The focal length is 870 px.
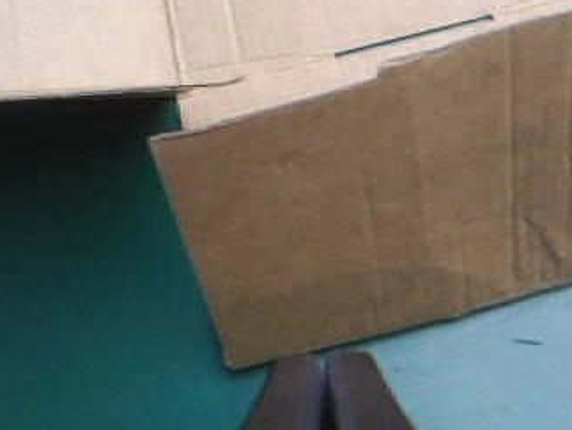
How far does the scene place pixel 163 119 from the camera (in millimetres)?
313

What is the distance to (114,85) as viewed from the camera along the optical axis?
0.988 ft

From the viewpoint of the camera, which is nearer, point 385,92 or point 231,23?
point 385,92

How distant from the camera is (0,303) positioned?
0.296 meters

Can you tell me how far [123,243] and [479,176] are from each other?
12.5cm

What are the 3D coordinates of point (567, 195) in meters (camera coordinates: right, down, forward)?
(0.082, -0.006, 0.253)

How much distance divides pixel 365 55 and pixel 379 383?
224mm

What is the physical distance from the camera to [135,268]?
296 mm

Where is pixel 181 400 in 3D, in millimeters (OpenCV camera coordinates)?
(-33, 59, 280)

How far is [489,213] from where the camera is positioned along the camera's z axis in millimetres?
252

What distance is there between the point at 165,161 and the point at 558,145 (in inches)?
4.24

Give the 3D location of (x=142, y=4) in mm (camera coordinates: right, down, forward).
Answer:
(-53, -79, 326)

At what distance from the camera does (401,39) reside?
31.4cm

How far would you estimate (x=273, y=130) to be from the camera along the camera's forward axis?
0.706 feet

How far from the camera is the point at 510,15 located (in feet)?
1.028

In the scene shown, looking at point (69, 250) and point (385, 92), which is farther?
point (69, 250)

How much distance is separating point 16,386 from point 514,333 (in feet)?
0.523

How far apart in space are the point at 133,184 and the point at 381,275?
9.8cm

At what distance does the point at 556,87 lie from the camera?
225 millimetres

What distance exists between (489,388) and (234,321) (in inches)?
3.24
